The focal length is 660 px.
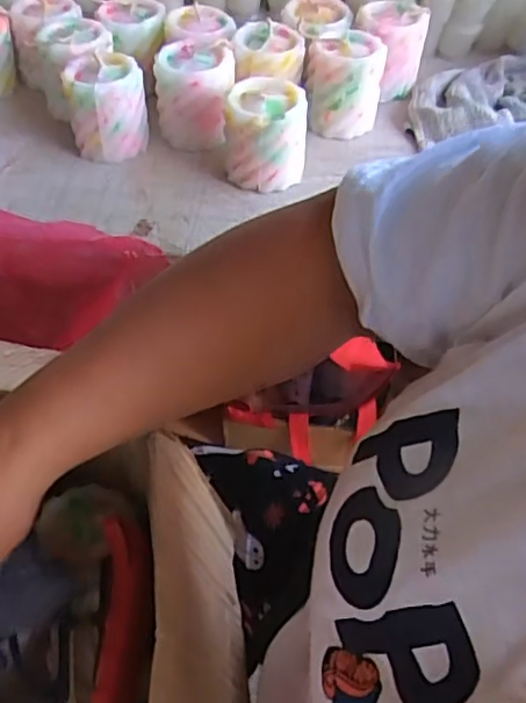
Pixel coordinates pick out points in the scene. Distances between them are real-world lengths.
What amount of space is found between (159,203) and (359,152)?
197 millimetres

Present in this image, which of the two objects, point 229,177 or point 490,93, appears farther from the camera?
point 490,93

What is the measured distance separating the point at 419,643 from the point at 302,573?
326 mm

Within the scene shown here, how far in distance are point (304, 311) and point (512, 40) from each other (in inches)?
22.09

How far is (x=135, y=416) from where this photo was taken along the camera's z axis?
336 millimetres

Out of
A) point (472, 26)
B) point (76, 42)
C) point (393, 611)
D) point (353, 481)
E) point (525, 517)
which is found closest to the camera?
point (525, 517)

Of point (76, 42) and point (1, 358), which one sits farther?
point (76, 42)

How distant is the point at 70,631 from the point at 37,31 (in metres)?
0.517

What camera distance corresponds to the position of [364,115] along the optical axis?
0.605 meters

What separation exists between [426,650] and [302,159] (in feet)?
1.369

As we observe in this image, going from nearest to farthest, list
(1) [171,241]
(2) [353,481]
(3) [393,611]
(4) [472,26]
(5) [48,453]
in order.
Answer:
(3) [393,611], (2) [353,481], (5) [48,453], (1) [171,241], (4) [472,26]

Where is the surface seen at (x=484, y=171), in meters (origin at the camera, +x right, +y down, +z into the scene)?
(0.095, -0.078, 0.289)

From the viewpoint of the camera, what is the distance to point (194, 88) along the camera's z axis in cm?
56.0

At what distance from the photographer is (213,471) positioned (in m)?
0.639

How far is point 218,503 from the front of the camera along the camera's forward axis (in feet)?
1.505

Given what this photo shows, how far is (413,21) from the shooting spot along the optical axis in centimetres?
62.2

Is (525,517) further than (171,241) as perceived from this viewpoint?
No

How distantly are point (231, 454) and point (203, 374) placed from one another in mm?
340

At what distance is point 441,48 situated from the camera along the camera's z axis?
2.381 feet

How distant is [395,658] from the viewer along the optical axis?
24.3cm

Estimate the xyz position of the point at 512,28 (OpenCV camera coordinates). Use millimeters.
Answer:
(266, -346, 713)

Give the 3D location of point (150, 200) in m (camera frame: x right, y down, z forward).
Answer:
(-0.096, -0.129, 0.558)

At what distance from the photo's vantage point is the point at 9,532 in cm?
32.8
